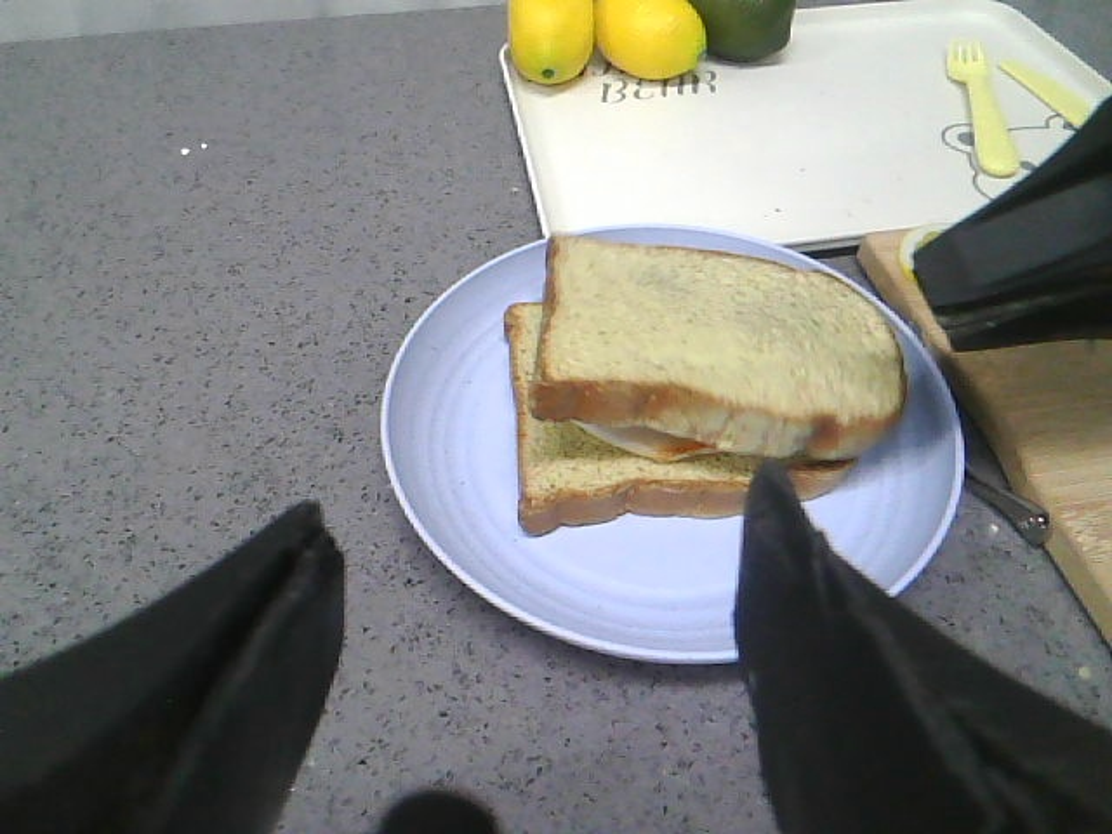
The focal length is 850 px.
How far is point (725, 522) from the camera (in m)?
0.333
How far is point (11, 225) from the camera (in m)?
0.481
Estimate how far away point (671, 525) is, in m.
0.332
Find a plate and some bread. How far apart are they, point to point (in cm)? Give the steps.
Plate: pixel (631, 586), depth ≈ 31.2 cm
Bread: pixel (739, 355), depth ≈ 31.5 cm
Gap across the image ≈ 9.4 cm
Depth gap = 31.5 - 31.2 = 0.3 cm
Total distance = √(gap across the image² + depth gap²) = √(9.4² + 0.3²) = 9.4 cm
